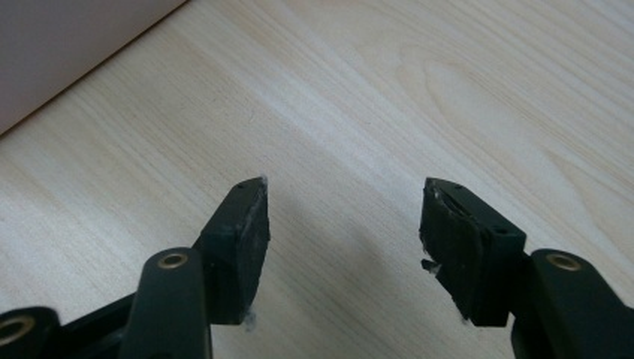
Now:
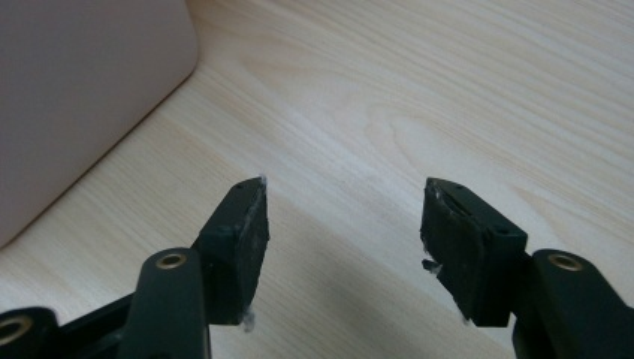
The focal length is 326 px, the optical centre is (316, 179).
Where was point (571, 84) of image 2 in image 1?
[617, 50]
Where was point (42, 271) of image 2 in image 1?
[26, 180]
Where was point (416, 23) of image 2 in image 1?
out of view
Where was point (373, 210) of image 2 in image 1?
[397, 155]
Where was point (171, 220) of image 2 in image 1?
[175, 141]
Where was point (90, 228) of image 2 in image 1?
[83, 139]
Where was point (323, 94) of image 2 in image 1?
[353, 27]
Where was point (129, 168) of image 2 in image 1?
[130, 79]
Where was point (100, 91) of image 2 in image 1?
out of view
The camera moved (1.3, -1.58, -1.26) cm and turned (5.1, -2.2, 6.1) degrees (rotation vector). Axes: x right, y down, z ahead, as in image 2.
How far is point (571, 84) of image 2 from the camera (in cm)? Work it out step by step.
In image 1: (617, 50)
Lens distortion: small
Corrected for the turn = (617, 50) rotated by (-5.1, 2.2, -6.1) degrees = (616, 47)
Shift in x = 616 - 571 = 45 px
Pixels from centre = 616 - 316 = 300 px
Depth = (focal length * move right - pixels from centre * move ahead) / shift = (326 * 1.3 - 300 * (-1.26)) / 45 = (423.8 - (-378)) / 45 = 801.8 / 45 = 17.8 cm
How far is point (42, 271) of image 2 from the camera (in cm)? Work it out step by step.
In image 1: (26, 180)
Lens distortion: small
Corrected for the turn = (26, 180) rotated by (-5.1, 2.2, -6.1) degrees = (49, 238)
Shift in y = 238 - 271 = -33 px
Pixels from centre = 238 - 179 = 59 px
Depth = (focal length * move down - pixels from centre * move ahead) / shift = (326 * (-1.58) - 59 * (-1.26)) / (-33) = (-515.08 - (-74.34)) / (-33) = -440.74 / (-33) = 13.4 cm
